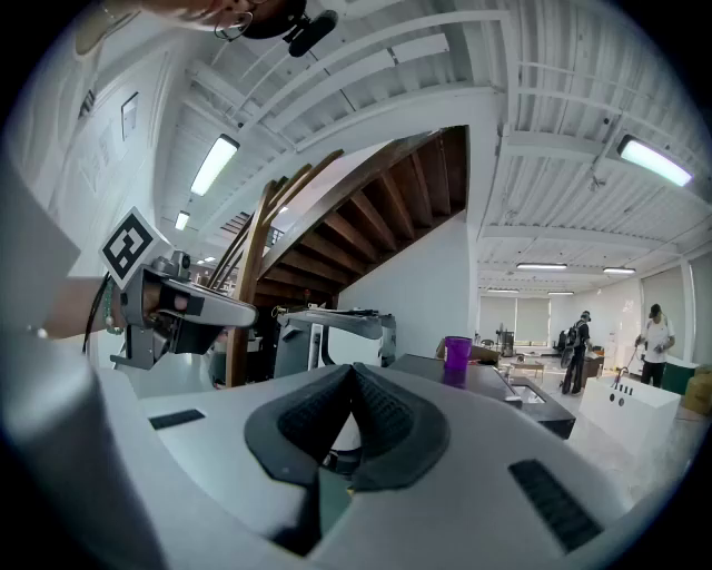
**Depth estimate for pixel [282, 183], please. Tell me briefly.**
Measured from the camera, pixel [282, 183] is 158.1cm away.

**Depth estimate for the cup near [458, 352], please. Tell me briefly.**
Measured from the camera, the cup near [458, 352] is 83.3cm away.

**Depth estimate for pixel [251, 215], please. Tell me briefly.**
Measured from the camera, pixel [251, 215] is 174.6cm away.

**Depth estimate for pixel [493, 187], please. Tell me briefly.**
Measured from the camera, pixel [493, 187] is 124.5cm away.

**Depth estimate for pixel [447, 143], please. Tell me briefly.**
Measured from the camera, pixel [447, 143] is 110.2cm away.

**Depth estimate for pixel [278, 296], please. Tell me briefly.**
Measured from the camera, pixel [278, 296] is 200.7cm away.

